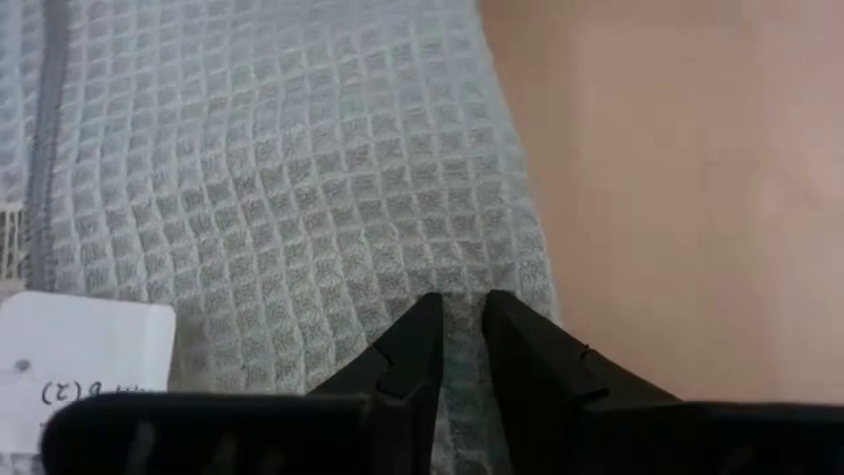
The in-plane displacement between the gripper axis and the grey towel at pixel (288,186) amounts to four centimetres to the left and three centimetres up.
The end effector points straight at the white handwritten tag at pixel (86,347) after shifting nine centimetres to the left and zero centimetres down.
